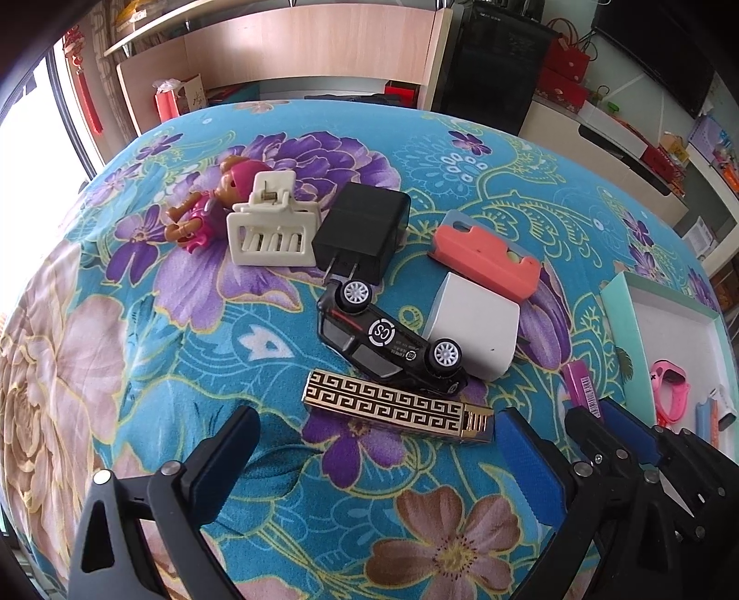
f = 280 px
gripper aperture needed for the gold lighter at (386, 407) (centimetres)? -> 1.5
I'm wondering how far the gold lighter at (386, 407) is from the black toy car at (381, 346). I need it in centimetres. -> 2.4
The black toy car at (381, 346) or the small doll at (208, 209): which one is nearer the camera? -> black toy car
